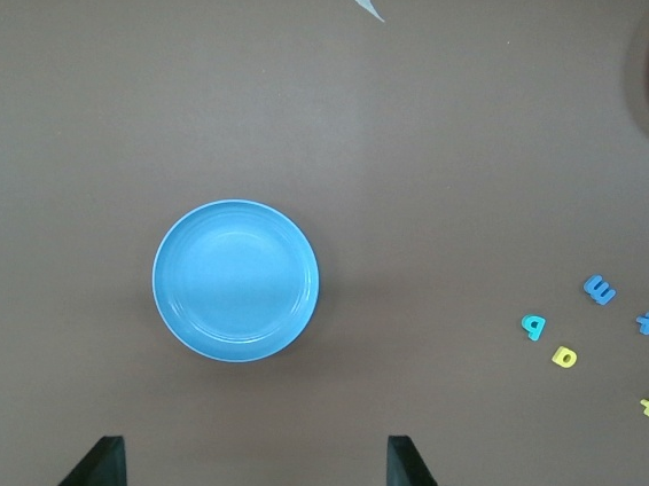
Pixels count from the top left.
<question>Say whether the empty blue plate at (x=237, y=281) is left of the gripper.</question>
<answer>yes</answer>
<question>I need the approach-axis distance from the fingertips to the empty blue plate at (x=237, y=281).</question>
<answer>15.2 inches</answer>
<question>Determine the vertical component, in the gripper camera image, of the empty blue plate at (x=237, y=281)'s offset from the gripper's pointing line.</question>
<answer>up: 0.9 inches</answer>
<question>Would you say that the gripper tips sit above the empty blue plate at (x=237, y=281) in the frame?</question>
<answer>no</answer>
